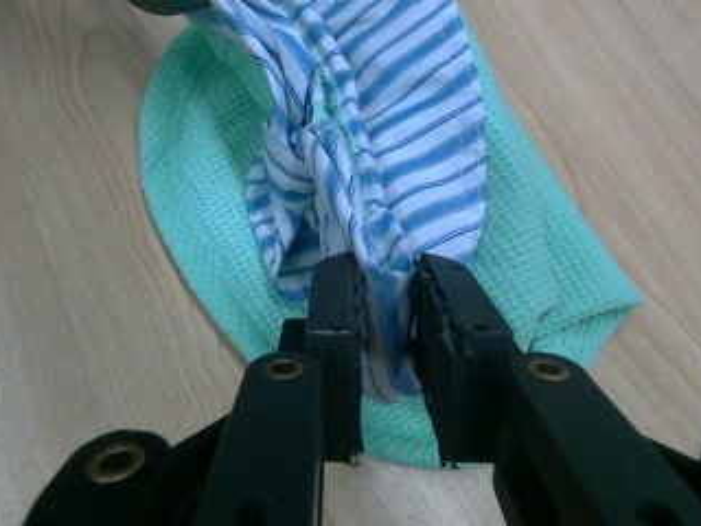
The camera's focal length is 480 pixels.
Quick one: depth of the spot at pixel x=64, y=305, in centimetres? I'd estimate 13 cm.
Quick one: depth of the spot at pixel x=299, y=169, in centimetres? I'd estimate 10 cm.
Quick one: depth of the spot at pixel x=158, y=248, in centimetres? I'd estimate 14 cm.
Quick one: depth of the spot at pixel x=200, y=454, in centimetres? I'd estimate 6 cm.
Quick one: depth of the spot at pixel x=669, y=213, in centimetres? I'd estimate 18 cm.
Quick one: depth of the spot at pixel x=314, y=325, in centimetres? I'd estimate 8 cm.
